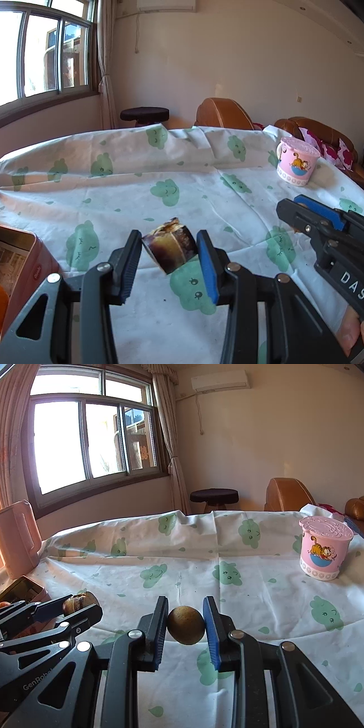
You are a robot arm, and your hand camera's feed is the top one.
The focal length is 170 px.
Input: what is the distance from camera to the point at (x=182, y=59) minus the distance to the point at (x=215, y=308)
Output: 1770 mm.
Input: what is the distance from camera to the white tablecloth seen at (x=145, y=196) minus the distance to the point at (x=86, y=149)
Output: -43 mm.
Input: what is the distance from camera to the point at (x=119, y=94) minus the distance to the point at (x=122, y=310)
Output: 1995 mm.
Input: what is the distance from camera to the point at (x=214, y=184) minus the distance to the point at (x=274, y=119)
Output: -1948 mm.
